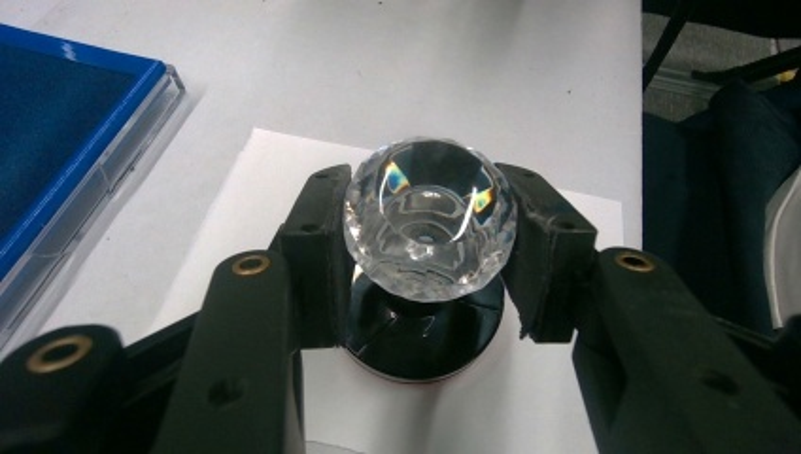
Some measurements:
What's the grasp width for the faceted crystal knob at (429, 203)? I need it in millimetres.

Around 34 millimetres.

